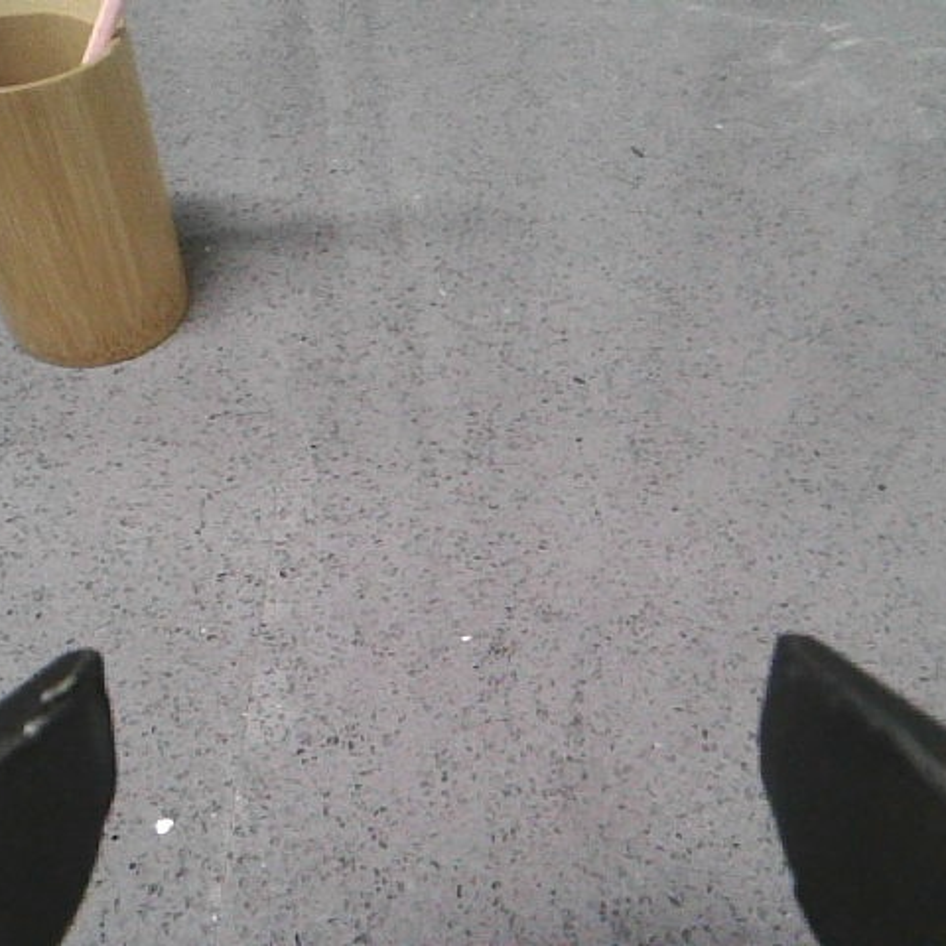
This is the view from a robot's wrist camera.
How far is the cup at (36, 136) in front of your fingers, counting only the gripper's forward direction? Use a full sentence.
The cup at (36, 136) lies ahead of the gripper tips, along the gripper axis, by 245 mm.
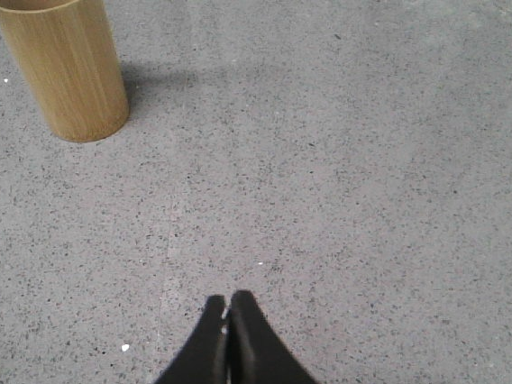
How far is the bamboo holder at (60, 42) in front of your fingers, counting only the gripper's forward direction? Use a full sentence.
The bamboo holder at (60, 42) lies ahead of the gripper tips, along the gripper axis, by 250 mm.
